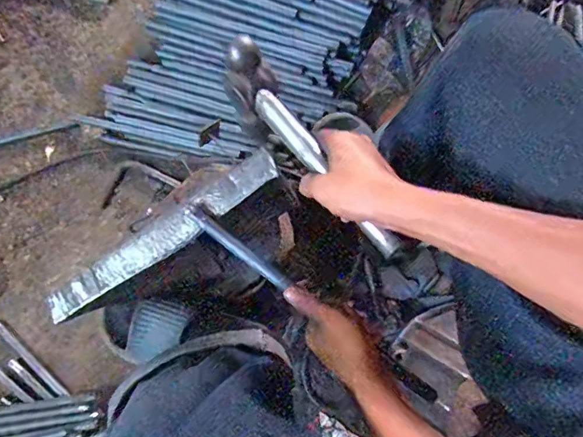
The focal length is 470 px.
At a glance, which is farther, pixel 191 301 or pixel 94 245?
pixel 94 245

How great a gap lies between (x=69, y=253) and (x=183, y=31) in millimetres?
475

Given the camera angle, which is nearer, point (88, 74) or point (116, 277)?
point (116, 277)

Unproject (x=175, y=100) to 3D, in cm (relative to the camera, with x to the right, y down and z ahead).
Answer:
(-22.2, -22.7, 89.5)

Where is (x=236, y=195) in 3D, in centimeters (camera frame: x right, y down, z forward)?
(-6.0, -2.5, 51.4)

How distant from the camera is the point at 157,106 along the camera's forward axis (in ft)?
2.951

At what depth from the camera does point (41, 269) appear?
2.859ft

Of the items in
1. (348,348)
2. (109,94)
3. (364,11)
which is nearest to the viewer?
(348,348)

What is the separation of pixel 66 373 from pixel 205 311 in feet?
1.252

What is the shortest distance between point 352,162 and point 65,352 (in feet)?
2.262

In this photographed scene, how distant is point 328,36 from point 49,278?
2.239 ft

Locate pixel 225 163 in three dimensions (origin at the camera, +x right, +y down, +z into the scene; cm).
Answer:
(-12.1, -10.1, 85.6)

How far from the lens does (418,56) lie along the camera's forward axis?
0.918 m

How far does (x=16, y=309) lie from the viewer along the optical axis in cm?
85.5

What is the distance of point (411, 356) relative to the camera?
753 millimetres

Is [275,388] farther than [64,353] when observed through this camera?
No

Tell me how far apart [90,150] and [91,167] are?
0.035m

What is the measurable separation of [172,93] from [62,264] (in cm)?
38.5

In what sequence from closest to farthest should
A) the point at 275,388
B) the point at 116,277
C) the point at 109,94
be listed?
the point at 116,277 < the point at 275,388 < the point at 109,94

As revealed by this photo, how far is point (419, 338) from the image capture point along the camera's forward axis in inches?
30.64

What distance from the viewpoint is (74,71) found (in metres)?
0.938

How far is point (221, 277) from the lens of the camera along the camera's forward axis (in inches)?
25.50

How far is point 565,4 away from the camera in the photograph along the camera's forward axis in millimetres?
787
